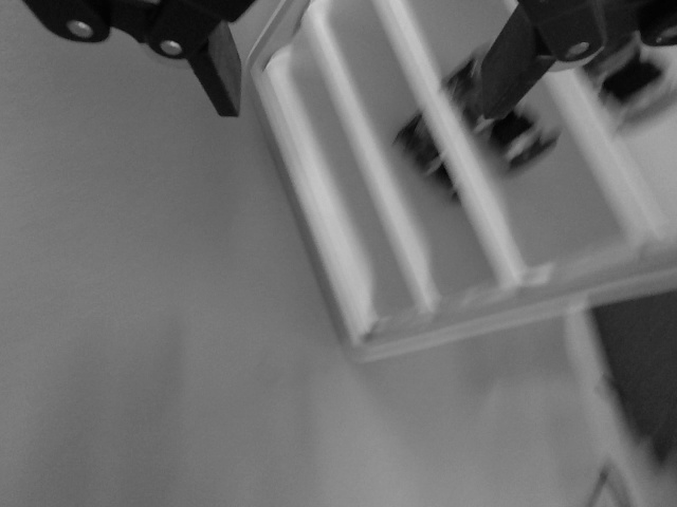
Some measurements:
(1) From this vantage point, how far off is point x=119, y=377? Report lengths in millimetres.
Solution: 234
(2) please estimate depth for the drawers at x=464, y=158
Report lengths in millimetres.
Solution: 241
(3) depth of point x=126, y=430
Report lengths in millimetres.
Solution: 228
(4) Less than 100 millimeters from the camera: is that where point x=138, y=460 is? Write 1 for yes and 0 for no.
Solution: 0
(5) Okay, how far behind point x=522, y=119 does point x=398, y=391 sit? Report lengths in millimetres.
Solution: 107
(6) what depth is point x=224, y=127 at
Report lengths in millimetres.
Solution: 341
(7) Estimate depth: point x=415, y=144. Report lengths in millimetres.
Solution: 329
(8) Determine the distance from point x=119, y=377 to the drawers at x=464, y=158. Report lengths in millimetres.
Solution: 238
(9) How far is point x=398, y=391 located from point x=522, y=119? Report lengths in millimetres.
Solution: 242
